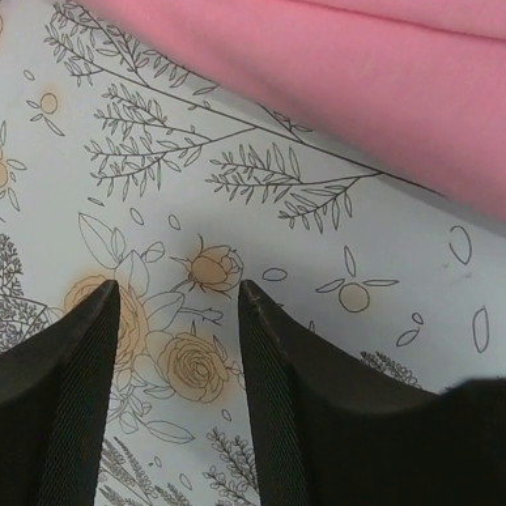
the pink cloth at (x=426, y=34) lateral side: Right
